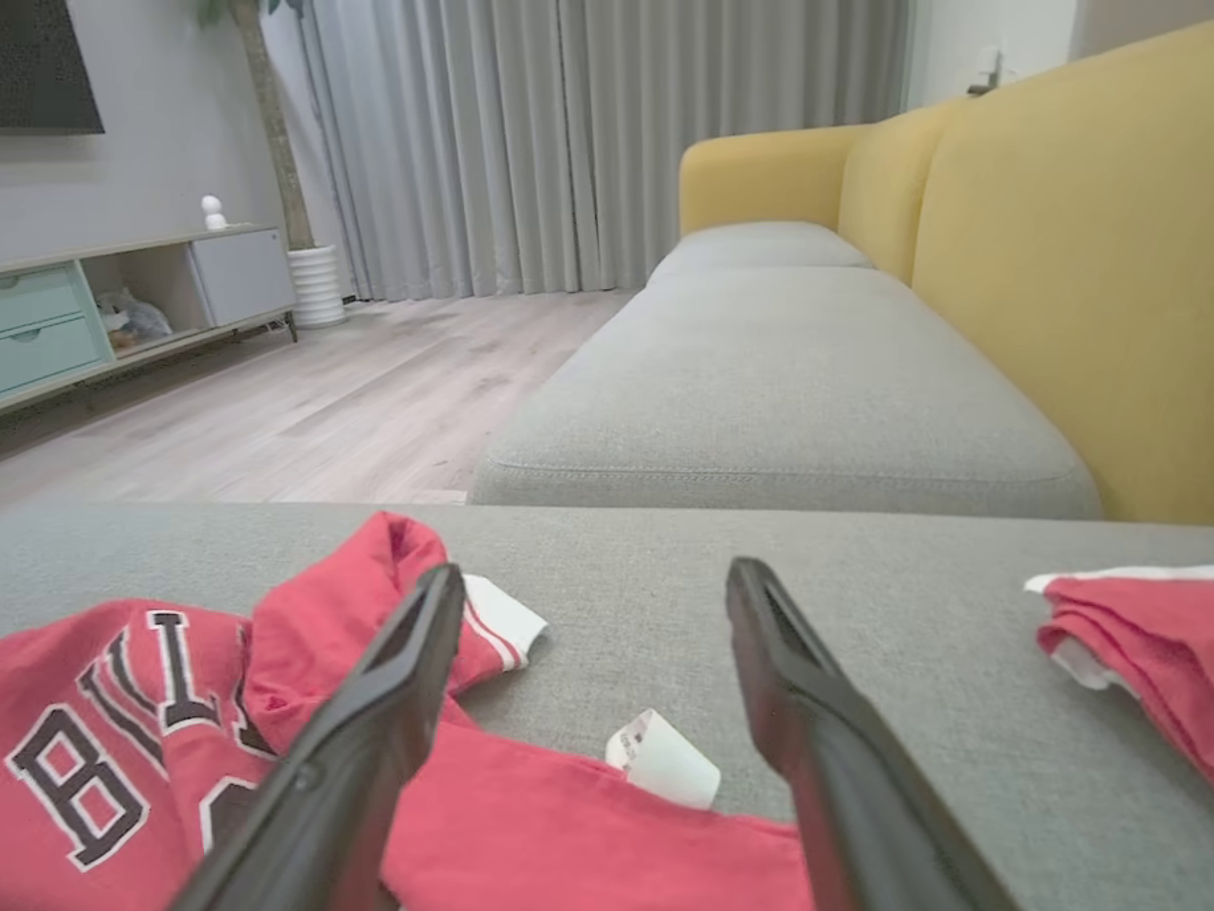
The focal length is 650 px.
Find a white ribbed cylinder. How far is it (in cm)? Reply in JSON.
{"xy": [312, 260], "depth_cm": 306.4}
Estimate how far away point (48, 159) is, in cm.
214.9
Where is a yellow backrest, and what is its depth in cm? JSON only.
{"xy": [1177, 234], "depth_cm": 50.2}
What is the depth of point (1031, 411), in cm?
59.9
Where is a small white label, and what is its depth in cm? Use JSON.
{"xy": [647, 751], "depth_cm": 19.6}
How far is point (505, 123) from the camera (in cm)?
331.7
